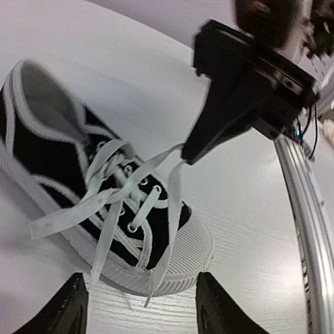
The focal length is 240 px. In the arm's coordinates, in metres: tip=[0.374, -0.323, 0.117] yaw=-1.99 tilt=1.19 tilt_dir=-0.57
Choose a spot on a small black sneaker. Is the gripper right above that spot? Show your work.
Small black sneaker: pixel (32, 149)
Spot straight below the gripper: (98, 308)
Error right in the picture ≈ -0.074 m
Error up in the picture ≈ 0.094 m
Picture right, in the arm's axes = (cos(yaw), sin(yaw)) = (cos(-1.99), sin(-1.99)) = (-0.407, -0.913)
Picture up, in the arm's axes = (-sin(yaw), cos(yaw)) = (0.913, -0.407)
Move = error right * picture right + error up * picture up = -0.074 * (-0.407, -0.913) + 0.094 * (0.913, -0.407) = (0.116, 0.029) m
Goal = tip + move = (0.374, -0.323) + (0.116, 0.029) = (0.490, -0.294) m
Distance to move = sqrt(0.116^2 + 0.029^2) = 0.120 m
Lined up (within 0.02 m)? 0.120 >= 0.02, so no
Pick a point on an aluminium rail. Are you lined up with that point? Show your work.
Aluminium rail: pixel (307, 229)
Spot straight below the gripper: (98, 308)
Error right in the picture ≈ 0.329 m
Error up in the picture ≈ 0.106 m
Picture right, in the arm's axes = (cos(yaw), sin(yaw)) = (cos(-1.99), sin(-1.99)) = (-0.407, -0.913)
Picture up, in the arm's axes = (-sin(yaw), cos(yaw)) = (0.913, -0.407)
Move = error right * picture right + error up * picture up = 0.329 * (-0.407, -0.913) + 0.106 * (0.913, -0.407) = (-0.037, -0.344) m
Goal = tip + move = (0.374, -0.323) + (-0.037, -0.344) = (0.337, -0.667) m
Distance to move = sqrt((-0.037)^2 + (-0.344)^2) = 0.346 m
Lined up (within 0.02 m)? 0.346 >= 0.02, so no
